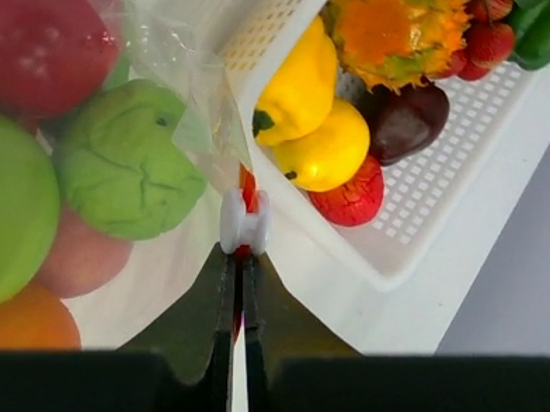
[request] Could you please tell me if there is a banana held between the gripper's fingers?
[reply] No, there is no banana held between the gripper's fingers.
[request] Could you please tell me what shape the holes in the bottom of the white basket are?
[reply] Roughly square
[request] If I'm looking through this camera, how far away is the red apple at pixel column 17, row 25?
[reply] about 0.213m
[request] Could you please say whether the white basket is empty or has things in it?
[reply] It has things in it
